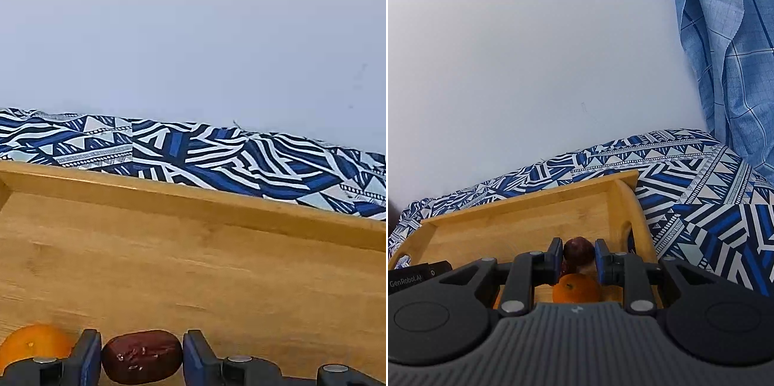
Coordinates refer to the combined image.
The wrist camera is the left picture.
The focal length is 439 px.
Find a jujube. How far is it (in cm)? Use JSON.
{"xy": [141, 356], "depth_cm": 14.5}
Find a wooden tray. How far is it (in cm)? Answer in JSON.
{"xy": [205, 216], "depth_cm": 25.7}
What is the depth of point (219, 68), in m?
0.398
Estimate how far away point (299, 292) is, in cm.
22.4
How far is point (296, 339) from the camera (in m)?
0.202
